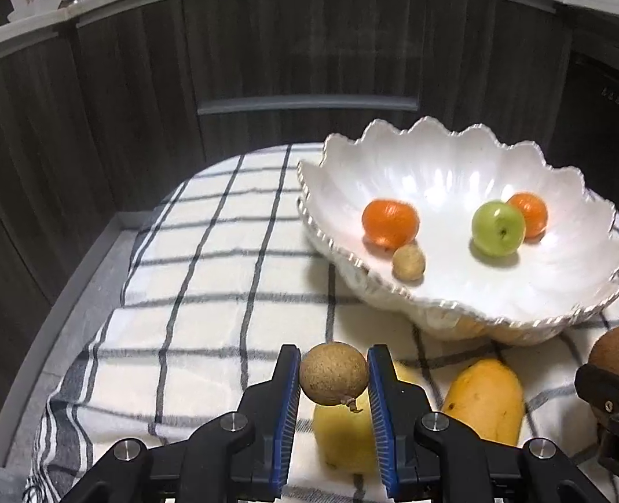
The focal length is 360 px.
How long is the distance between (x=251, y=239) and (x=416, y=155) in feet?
0.66

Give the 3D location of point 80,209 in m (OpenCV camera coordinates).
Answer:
(-0.708, -0.136, 0.932)

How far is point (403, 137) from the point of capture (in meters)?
0.37

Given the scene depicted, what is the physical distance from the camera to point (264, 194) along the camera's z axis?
15.45 inches

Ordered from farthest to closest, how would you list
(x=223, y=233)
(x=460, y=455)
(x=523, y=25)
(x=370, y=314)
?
(x=523, y=25)
(x=223, y=233)
(x=370, y=314)
(x=460, y=455)

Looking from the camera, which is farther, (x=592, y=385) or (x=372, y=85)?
(x=372, y=85)

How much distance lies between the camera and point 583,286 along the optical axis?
0.22m

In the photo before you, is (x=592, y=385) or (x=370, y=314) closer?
(x=592, y=385)

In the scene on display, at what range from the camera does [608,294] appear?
168mm

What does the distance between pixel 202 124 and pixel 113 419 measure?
2.910 feet

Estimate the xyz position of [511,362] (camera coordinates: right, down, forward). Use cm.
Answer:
(14.2, 7.8, 21.3)

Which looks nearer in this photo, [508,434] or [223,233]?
[508,434]

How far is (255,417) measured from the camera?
77 mm

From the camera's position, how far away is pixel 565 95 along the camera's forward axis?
0.70 metres

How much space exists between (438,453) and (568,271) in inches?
10.79

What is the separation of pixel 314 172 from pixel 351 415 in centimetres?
20.8

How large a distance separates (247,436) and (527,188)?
1.230 feet

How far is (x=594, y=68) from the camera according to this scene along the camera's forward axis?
21.56 inches

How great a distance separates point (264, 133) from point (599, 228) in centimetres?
84.4

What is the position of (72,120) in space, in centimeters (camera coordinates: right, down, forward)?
(-70.4, -39.0, 82.8)

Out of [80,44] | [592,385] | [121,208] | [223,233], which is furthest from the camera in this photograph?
[121,208]

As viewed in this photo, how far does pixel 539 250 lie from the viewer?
28.7cm

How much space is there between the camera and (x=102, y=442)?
0.573 ft
